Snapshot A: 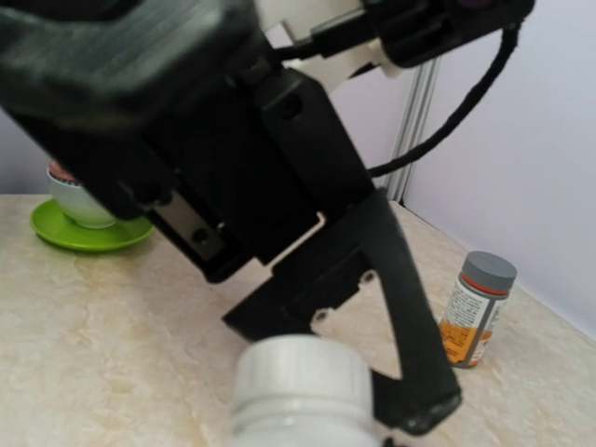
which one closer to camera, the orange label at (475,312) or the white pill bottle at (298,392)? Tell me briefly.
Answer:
the white pill bottle
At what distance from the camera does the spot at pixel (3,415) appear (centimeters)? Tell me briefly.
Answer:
Roughly 28.5 centimetres.
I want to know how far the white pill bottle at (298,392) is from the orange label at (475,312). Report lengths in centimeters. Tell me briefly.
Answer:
Approximately 37.8 centimetres.
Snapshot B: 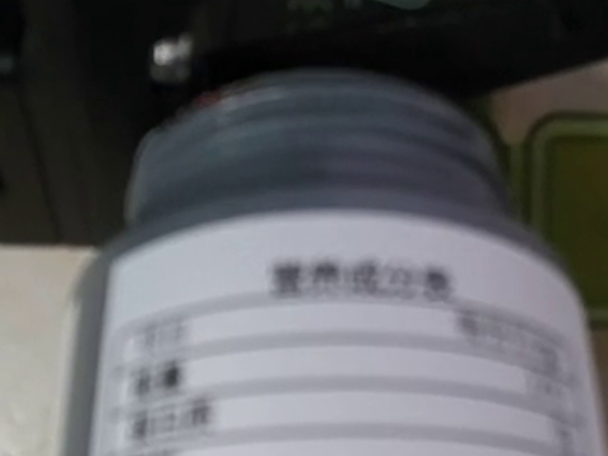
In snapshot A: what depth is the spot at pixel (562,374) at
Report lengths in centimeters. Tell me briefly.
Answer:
Its depth is about 46.8 centimetres.
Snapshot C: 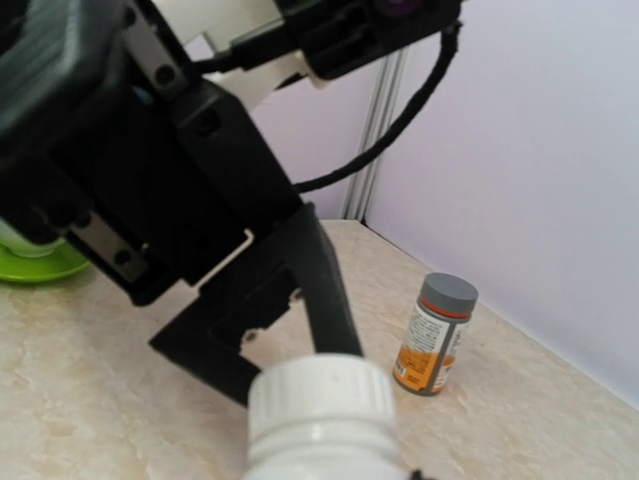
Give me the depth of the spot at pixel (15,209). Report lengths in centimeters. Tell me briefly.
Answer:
It's roughly 12.0 centimetres from the lens.
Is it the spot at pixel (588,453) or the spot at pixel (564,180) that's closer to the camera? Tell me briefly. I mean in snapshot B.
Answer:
The spot at pixel (588,453) is nearer the lens.
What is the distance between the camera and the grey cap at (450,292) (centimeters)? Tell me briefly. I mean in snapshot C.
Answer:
Looks like 43.9 centimetres.
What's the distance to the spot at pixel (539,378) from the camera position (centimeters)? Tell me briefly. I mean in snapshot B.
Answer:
7.2 centimetres or so.
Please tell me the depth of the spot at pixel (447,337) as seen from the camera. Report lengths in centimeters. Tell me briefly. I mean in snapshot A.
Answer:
The depth is 44.9 centimetres.
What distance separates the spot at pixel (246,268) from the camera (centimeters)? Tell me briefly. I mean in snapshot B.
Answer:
Its depth is about 7.1 centimetres.
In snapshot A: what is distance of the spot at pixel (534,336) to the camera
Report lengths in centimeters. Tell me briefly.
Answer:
I'd estimate 53.5 centimetres.
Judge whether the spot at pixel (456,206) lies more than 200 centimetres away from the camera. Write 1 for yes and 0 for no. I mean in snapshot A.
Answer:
0
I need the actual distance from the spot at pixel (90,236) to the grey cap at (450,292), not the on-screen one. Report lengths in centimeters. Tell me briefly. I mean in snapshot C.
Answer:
Looks like 35.0 centimetres.
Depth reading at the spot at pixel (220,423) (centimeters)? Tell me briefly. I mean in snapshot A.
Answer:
I'd say 33.0 centimetres.
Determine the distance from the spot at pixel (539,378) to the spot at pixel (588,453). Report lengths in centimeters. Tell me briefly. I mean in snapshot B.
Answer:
Just about 0.8 centimetres.
